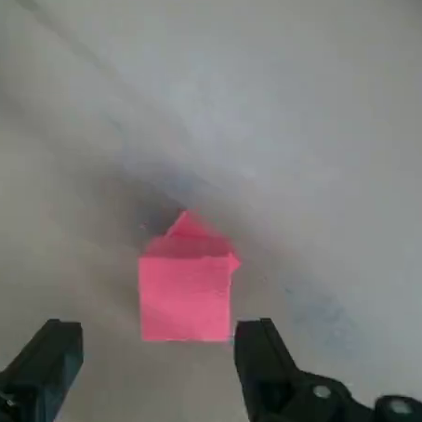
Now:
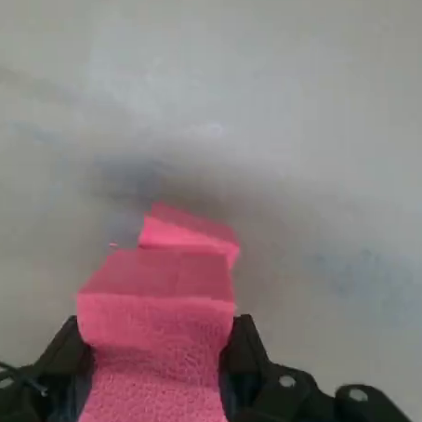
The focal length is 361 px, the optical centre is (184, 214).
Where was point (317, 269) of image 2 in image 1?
[286, 302]
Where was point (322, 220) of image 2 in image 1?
[302, 267]
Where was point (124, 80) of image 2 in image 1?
[197, 113]
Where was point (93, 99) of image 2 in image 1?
[169, 119]
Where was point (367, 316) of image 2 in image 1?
[310, 351]
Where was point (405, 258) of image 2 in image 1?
[352, 317]
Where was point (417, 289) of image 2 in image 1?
[353, 343]
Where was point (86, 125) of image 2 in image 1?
[157, 135]
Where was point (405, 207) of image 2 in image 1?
[365, 279]
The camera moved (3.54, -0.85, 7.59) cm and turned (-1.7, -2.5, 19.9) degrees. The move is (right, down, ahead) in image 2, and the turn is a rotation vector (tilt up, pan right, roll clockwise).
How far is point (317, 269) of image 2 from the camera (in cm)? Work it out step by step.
Same point in image 1: (286, 302)
Lens distortion: small
Corrected for the turn = (286, 302) rotated by (1.7, 2.5, -19.9) degrees = (325, 249)
Parallax in y = 249 - 269 = -20 px
Pixels from centre = 249 - 214 = 35 px
Depth = (focal length * move down - pixels from centre * move ahead) / parallax = (361 * (-0.85) - 35 * 7.59) / (-20) = (-306.85 - 265.65) / (-20) = -572.5 / (-20) = 28.6 cm
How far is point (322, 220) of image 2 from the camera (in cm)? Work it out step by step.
Same point in image 1: (302, 267)
Lens distortion: small
Corrected for the turn = (302, 267) rotated by (1.7, 2.5, -19.9) degrees = (328, 210)
Parallax in y = 210 - 220 = -10 px
Pixels from centre = 210 - 214 = -4 px
Depth = (focal length * move down - pixels from centre * move ahead) / parallax = (361 * (-0.85) - (-4) * 7.59) / (-10) = (-306.85 - (-30.36)) / (-10) = -276.49 / (-10) = 27.6 cm
